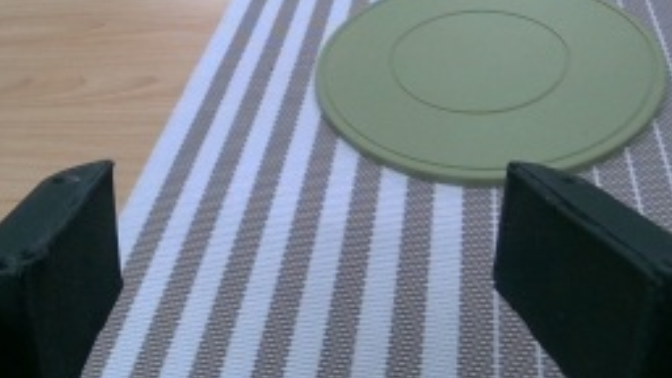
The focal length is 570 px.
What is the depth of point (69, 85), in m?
0.356
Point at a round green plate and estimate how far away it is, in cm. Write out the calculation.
Position in the image: (484, 74)
Edges: (316, 81), (665, 81)
Size in the image = 665 − 316 = 349 px
True size ≈ 15.7 cm
Depth = focal length × true size / size in the image = 570 × 15.7 / 349 = 25.6 cm
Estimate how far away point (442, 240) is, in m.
0.221
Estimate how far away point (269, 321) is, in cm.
21.3
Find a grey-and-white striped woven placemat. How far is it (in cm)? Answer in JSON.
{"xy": [318, 353], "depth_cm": 20.0}
